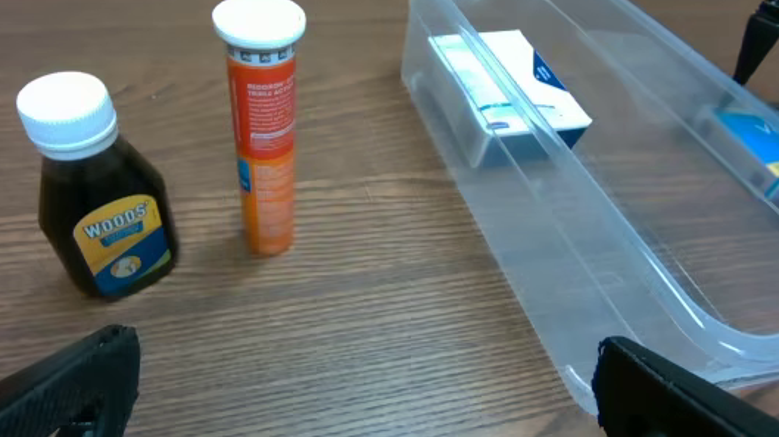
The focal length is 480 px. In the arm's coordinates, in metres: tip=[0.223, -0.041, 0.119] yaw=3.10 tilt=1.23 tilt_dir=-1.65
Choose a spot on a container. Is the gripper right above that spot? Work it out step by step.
Container: pixel (650, 252)
Going straight down, the gripper lands: below the image
Error right in the image ≈ 0.108 m
Error up in the image ≈ 0.061 m
Image right, in the arm's axes = (cos(yaw), sin(yaw)) = (cos(3.10), sin(3.10)) = (-0.999, 0.042)
Image up, in the arm's axes = (-sin(yaw), cos(yaw)) = (-0.042, -0.999)
Move = error right * image right + error up * image up = 0.108 * (-0.999, 0.042) + 0.061 * (-0.042, -0.999) = (-0.110, -0.056) m
Target = tip + move = (0.223, -0.041) + (-0.110, -0.056) = (0.113, -0.097) m
Distance to move = sqrt((-0.110)^2 + (-0.056)^2) = 0.123 m
Lined up (within 0.02 m)? 0.123 >= 0.02, so no
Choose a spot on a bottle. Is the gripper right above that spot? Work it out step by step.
Bottle: pixel (106, 221)
Going straight down, the gripper lands: below the image
Error right in the image ≈ -0.101 m
Error up in the image ≈ 0.085 m
Image right, in the arm's axes = (cos(yaw), sin(yaw)) = (cos(3.10), sin(3.10)) = (-0.999, 0.042)
Image up, in the arm's axes = (-sin(yaw), cos(yaw)) = (-0.042, -0.999)
Move = error right * image right + error up * image up = -0.101 * (-0.999, 0.042) + 0.085 * (-0.042, -0.999) = (0.097, -0.089) m
Target = tip + move = (0.223, -0.041) + (0.097, -0.089) = (0.320, -0.130) m
Distance to move = sqrt(0.097^2 + (-0.089)^2) = 0.132 m
Lined up (within 0.02 m)? 0.132 >= 0.02, so no
